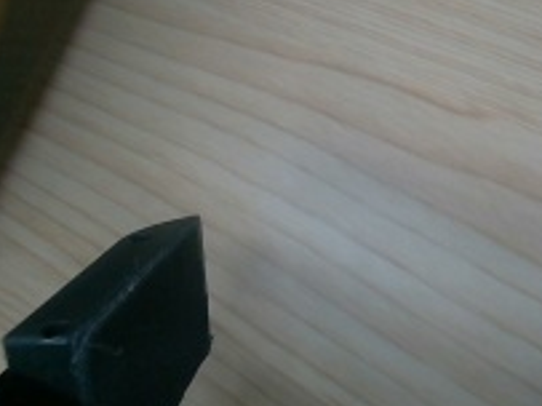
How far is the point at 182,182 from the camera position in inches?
5.43

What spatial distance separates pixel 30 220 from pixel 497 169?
0.105 m

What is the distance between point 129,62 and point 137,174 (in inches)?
1.45

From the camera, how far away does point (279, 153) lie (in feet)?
0.449

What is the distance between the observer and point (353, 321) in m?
0.112

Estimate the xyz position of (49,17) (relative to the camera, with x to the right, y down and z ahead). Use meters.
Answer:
(-0.060, -0.052, 0.177)

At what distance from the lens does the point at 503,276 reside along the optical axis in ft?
0.361

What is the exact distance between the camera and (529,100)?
131 millimetres

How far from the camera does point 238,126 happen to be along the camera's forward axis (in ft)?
0.470

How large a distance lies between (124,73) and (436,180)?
86 mm

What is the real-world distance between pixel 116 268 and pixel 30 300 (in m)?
0.060

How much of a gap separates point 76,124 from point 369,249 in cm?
8.1

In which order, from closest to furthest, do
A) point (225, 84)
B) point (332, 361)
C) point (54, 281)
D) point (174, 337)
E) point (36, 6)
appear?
1. point (174, 337)
2. point (332, 361)
3. point (54, 281)
4. point (225, 84)
5. point (36, 6)

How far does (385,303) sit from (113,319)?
0.193ft

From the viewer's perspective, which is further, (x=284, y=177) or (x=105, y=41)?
(x=105, y=41)

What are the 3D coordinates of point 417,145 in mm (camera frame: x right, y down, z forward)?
(34, -13, 130)

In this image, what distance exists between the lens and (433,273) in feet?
0.373

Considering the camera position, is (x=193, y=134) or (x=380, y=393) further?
(x=193, y=134)

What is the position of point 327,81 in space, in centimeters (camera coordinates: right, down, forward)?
(1.4, -3.0, 14.6)

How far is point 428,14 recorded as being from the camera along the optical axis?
15.1 centimetres

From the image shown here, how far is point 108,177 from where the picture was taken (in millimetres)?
143

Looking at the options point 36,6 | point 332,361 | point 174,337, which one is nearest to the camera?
point 174,337

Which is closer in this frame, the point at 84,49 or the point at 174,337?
the point at 174,337
